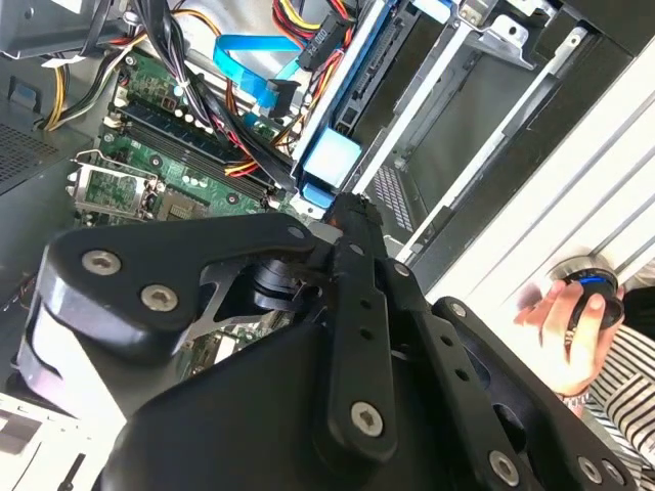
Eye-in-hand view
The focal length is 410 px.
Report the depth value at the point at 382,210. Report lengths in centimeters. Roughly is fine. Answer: 26 cm
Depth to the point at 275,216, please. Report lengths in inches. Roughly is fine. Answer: 4 in
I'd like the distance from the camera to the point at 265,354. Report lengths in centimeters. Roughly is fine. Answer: 7 cm
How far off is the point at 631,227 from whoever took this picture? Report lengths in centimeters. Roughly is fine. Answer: 41 cm
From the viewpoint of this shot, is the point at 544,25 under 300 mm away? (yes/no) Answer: Yes
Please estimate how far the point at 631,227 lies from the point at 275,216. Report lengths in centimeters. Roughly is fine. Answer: 44 cm
